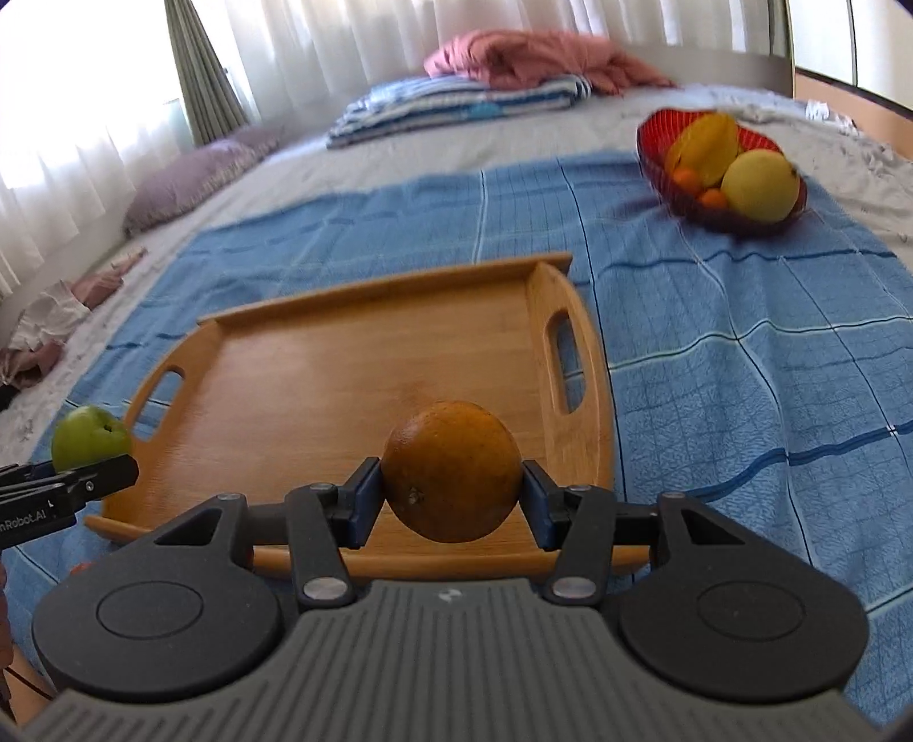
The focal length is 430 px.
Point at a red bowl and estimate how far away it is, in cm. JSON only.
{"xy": [661, 129], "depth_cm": 41.5}
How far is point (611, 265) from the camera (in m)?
0.334
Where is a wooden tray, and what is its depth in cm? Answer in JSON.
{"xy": [293, 390], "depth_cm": 30.5}
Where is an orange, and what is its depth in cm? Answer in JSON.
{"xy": [451, 470], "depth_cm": 11.6}
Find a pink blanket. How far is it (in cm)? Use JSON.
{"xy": [508, 60], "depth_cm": 85.5}
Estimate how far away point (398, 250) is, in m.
0.440
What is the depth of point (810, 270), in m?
0.285
